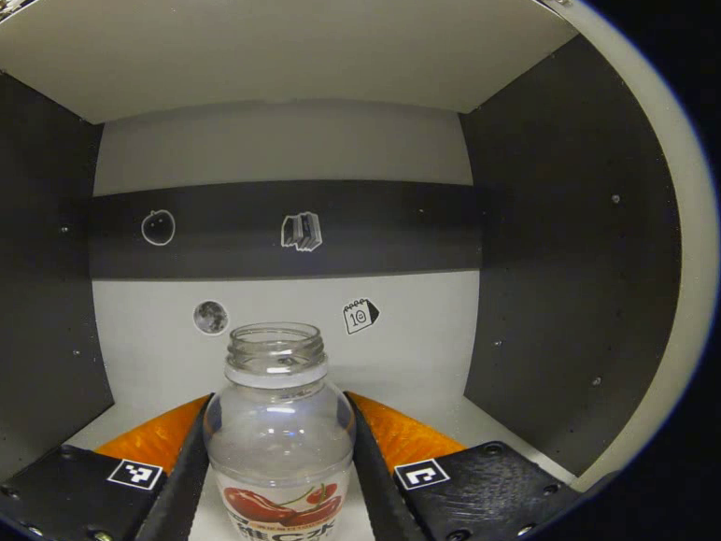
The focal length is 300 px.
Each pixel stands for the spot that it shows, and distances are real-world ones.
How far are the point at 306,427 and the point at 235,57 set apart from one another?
0.30 meters

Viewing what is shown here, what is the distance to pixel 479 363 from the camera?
345 millimetres

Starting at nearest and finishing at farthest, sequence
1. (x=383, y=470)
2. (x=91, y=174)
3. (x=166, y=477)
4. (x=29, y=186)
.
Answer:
(x=166, y=477)
(x=383, y=470)
(x=29, y=186)
(x=91, y=174)

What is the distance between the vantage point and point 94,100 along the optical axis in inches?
6.60

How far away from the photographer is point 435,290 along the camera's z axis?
0.34 metres

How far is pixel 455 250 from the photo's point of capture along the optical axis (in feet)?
1.13

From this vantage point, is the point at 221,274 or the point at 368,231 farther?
the point at 368,231

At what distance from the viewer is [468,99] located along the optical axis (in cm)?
28.8

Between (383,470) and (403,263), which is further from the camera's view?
(403,263)

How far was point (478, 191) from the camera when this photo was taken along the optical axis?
0.34m

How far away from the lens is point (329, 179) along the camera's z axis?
0.30m

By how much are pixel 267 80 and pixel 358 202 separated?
0.17 meters

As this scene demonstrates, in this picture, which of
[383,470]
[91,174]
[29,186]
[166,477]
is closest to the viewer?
[166,477]

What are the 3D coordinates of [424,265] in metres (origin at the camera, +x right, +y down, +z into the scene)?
(0.074, -0.006, 0.335)

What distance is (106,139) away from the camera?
0.745ft

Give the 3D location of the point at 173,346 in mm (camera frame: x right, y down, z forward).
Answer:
(-199, 98, 270)

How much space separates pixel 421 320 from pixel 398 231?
0.12 meters

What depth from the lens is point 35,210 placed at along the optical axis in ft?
0.46

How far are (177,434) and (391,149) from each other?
13.58 inches

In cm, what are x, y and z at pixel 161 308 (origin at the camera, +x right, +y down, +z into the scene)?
(-20.9, 4.9, 26.3)

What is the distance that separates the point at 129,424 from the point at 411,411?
0.36m

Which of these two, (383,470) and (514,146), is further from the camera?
(514,146)

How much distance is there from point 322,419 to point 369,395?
258 millimetres
